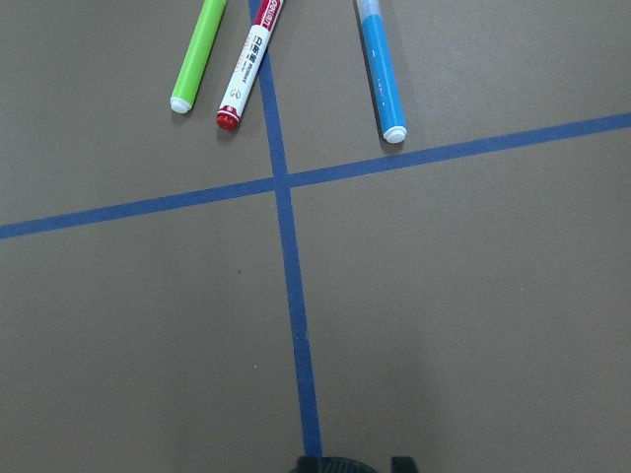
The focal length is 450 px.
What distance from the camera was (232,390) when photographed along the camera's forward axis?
27.0 cm

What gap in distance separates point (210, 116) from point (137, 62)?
0.267ft

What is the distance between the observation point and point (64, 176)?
32.8cm

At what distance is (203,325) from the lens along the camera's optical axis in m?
0.284

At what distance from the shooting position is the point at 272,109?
0.324m

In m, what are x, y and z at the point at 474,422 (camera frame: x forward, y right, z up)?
(0.250, 0.087, -0.103)

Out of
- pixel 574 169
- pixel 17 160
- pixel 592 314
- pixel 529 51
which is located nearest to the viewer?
pixel 592 314

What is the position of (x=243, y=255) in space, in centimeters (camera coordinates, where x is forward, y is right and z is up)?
(29.4, -4.7, -1.3)

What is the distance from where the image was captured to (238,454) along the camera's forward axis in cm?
25.9

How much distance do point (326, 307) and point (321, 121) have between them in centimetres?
12.9

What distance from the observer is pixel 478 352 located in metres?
0.260

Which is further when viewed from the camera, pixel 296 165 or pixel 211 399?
pixel 296 165

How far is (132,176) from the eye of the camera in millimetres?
322

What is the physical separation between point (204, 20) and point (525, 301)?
0.972 ft

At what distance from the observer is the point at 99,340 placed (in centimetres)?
28.9

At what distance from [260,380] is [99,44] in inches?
11.45

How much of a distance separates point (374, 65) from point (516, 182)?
12.3 centimetres

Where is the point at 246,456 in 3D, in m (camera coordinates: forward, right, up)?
(0.259, -0.039, -0.126)

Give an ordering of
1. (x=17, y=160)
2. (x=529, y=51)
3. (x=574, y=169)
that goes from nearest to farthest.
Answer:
(x=574, y=169)
(x=529, y=51)
(x=17, y=160)

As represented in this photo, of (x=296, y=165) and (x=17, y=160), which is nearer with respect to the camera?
(x=296, y=165)

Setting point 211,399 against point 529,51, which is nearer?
point 211,399

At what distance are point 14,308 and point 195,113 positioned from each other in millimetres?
181

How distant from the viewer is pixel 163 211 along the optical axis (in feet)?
1.019
